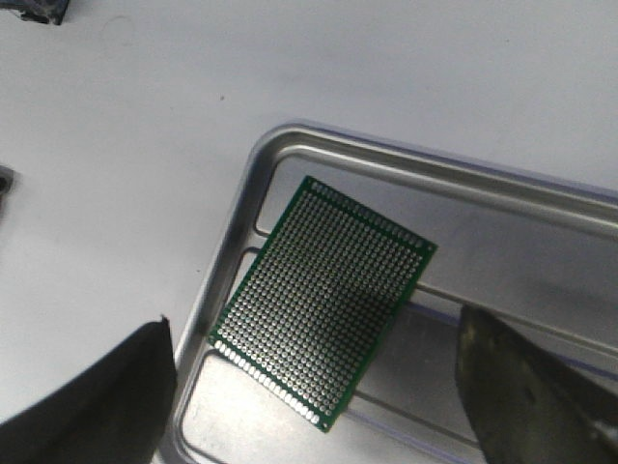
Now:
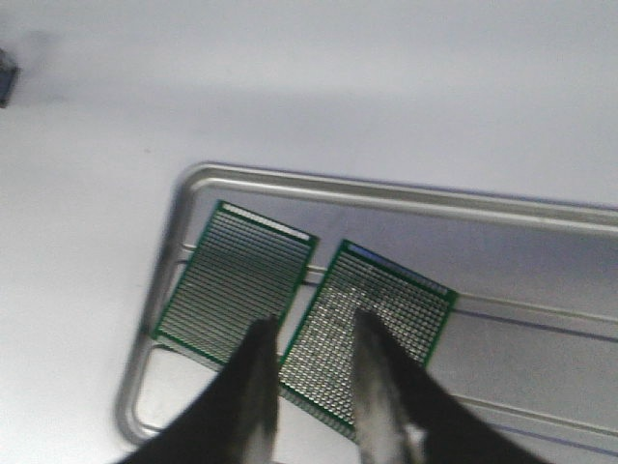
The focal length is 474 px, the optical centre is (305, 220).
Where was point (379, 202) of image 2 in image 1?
[532, 209]
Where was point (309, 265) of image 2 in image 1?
[419, 281]
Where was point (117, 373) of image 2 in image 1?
hidden
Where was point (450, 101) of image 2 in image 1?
out of view
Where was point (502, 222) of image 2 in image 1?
out of view
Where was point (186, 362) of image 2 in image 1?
[246, 381]
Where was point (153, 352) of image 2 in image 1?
[207, 358]
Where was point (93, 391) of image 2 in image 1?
hidden
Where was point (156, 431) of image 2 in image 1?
[203, 457]
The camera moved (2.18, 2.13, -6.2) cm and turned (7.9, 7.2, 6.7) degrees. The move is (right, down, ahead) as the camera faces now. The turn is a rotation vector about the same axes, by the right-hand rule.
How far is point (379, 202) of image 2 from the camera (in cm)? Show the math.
Same point in image 1: (532, 209)
Lens distortion: small
With the camera's turn undone = (532, 209) rotated by (-7.9, -7.2, -6.7) degrees = (464, 252)
Disparity in x = 464 − 379 = 85 px
Pixels from centre = 464 − 305 = 159 px
Depth = (focal length × move right − pixels from centre × move ahead) / disparity = (474 × 2.18 − 159 × (-6.2)) / 85 = (1033.32 − (-985.8)) / 85 = 2019.12 / 85 = 23.8 cm
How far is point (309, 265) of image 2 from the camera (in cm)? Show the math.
Same point in image 1: (419, 281)
Lens distortion: small
With the camera's turn undone = (419, 281) rotated by (-7.9, -7.2, -6.7) degrees = (370, 336)
Disparity in y = 336 − 265 = 71 px
Pixels from centre = 336 − 220 = 116 px
Depth = (focal length × move down − pixels from centre × move ahead) / disparity = (474 × 2.13 − 116 × (-6.2)) / 71 = (1009.62 − (-719.2)) / 71 = 1728.82 / 71 = 24.3 cm
